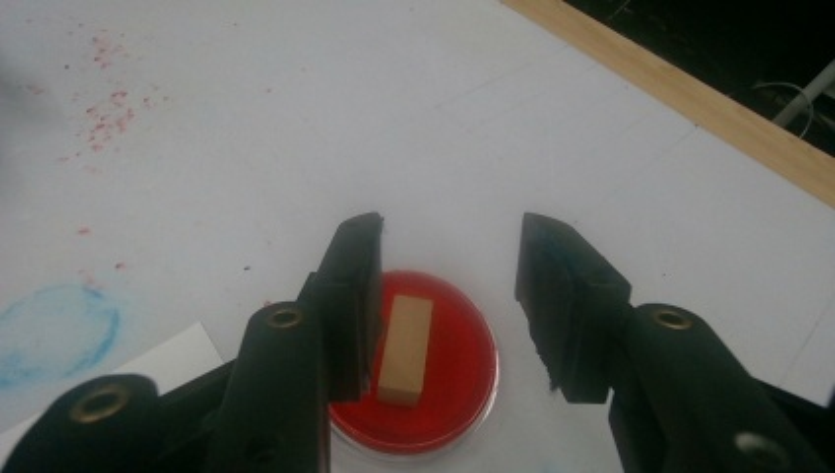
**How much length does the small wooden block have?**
approximately 3.8 centimetres

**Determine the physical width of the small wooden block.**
approximately 1.4 centimetres

